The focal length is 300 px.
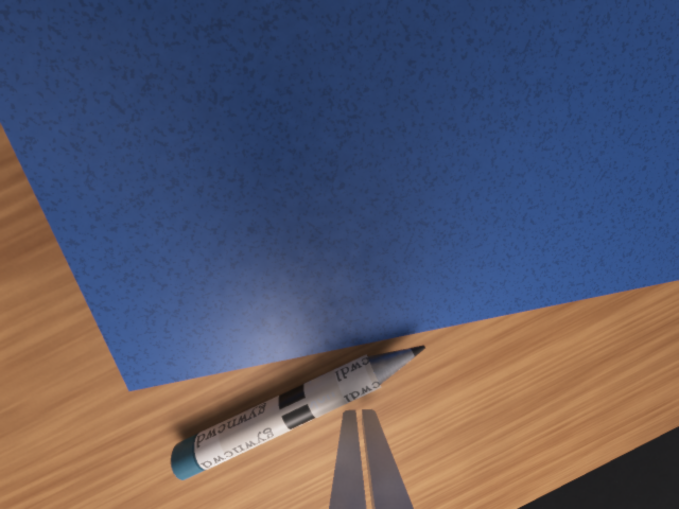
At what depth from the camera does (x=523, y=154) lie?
0.10 meters

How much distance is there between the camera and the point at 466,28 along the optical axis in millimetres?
87

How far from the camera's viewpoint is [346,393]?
0.11 m

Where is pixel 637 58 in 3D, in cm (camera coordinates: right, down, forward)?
(9.8, -6.5, 10.0)

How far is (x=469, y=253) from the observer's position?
0.12m

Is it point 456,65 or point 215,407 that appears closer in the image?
point 456,65

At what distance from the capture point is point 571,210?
4.62 inches

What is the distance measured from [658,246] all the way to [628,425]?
0.400 ft

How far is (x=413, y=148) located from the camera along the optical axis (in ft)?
0.32

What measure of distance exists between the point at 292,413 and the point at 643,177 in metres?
0.16

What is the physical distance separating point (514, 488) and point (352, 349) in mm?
156

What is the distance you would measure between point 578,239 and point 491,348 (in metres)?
0.06

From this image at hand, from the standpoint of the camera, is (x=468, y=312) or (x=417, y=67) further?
(x=468, y=312)

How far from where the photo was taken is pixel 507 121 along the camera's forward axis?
10.0 centimetres

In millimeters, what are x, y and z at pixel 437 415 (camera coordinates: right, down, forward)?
(47, 77, 146)

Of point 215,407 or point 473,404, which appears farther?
point 473,404

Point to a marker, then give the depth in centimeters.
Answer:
(286, 411), 11.3 centimeters

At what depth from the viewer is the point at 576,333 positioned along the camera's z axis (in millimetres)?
144
